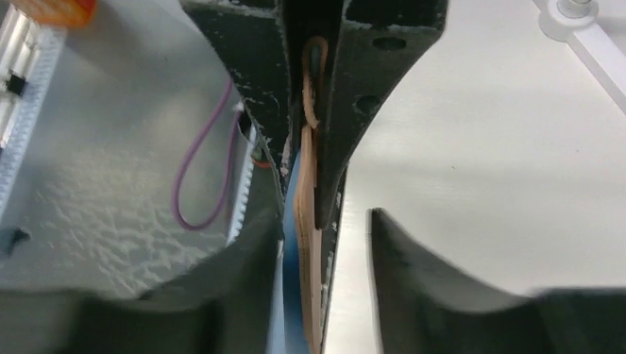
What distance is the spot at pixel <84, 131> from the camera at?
The spot at pixel <84, 131> sits about 58.1 centimetres away.
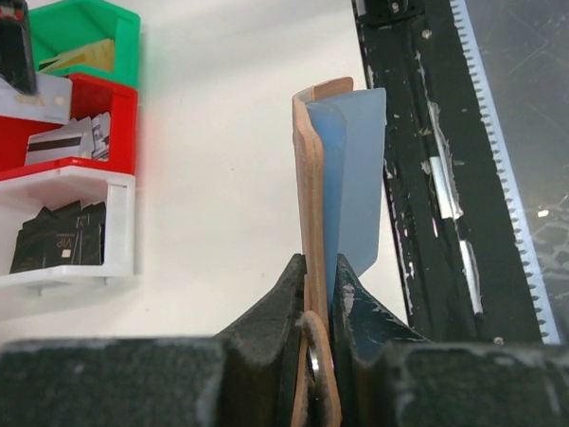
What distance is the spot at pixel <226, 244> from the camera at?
The spot at pixel <226, 244> sits about 46.8 centimetres away.
